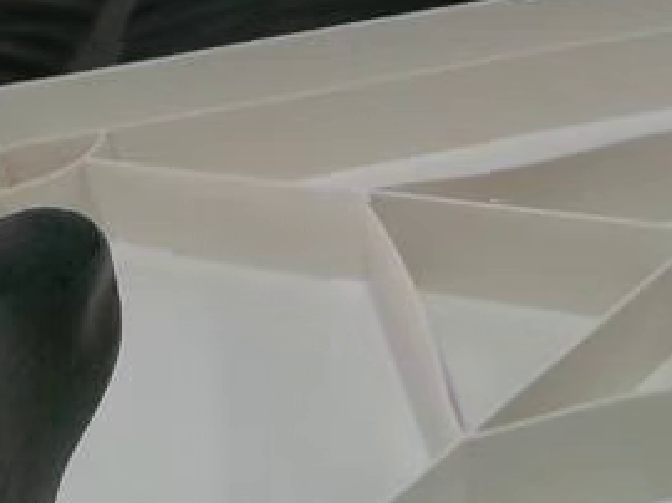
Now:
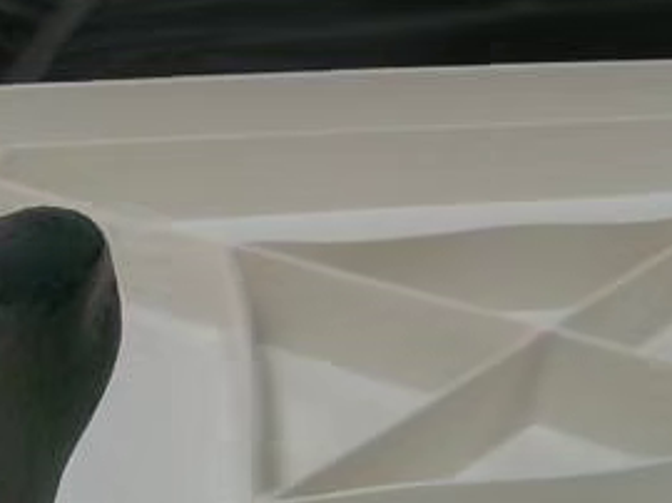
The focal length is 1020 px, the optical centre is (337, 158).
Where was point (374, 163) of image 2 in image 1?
[477, 97]
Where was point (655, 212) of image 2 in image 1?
out of view
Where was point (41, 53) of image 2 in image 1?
[106, 39]
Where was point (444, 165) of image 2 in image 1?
[547, 90]
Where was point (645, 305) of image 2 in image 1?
out of view
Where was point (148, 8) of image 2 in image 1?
out of view
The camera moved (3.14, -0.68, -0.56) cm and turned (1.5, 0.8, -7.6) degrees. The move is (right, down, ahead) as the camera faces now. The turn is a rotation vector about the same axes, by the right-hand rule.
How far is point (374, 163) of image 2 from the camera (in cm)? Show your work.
Match in image 1: (477, 97)
Lens distortion: small
Corrected for the turn = (477, 97) rotated by (-1.5, -0.8, 7.6) degrees = (467, 142)
Shift in x = 467 − 374 = 93 px
Pixels from centre = 467 − 337 = 130 px
Depth = (focal length × move right − pixels from centre × move ahead) ÷ shift = (1020 × 3.14 − 130 × (-0.56)) ÷ 93 = (3202.8 − (-72.8)) ÷ 93 = 3275.6 ÷ 93 = 35.2 cm
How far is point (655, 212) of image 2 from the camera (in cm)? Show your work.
Match in image 1: out of view, so can't triangulate
Depth ≈ 34.9 cm
